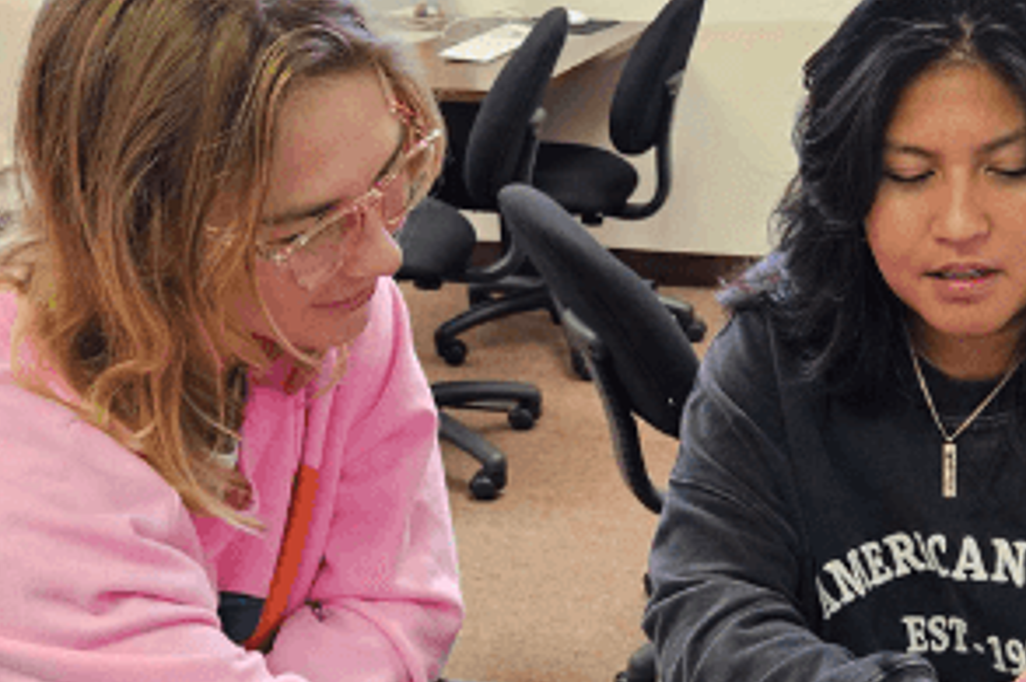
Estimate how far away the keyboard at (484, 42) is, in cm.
407.2
